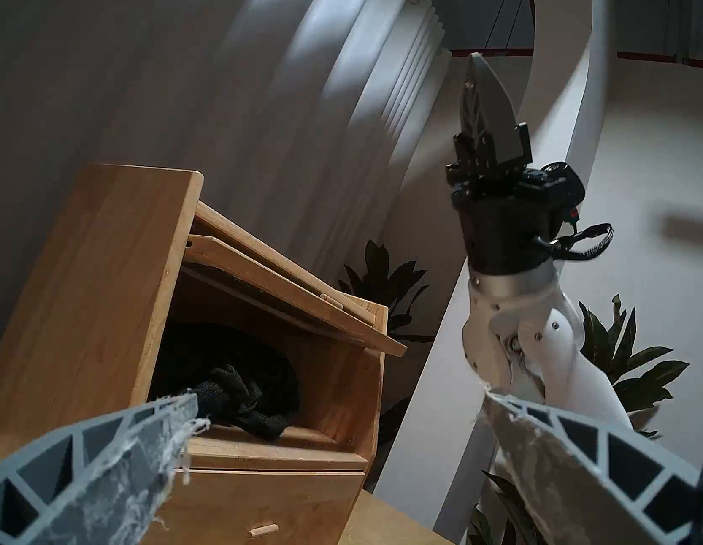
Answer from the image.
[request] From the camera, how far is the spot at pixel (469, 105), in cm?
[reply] About 30.5 cm
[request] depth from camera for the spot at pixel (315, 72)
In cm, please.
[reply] About 156.0 cm
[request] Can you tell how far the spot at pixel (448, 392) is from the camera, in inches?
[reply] About 47.8 in
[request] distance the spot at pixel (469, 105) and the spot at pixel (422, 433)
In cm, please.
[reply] About 108.9 cm
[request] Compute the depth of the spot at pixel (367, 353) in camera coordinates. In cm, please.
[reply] About 64.6 cm
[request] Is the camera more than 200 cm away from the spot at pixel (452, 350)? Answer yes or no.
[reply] No
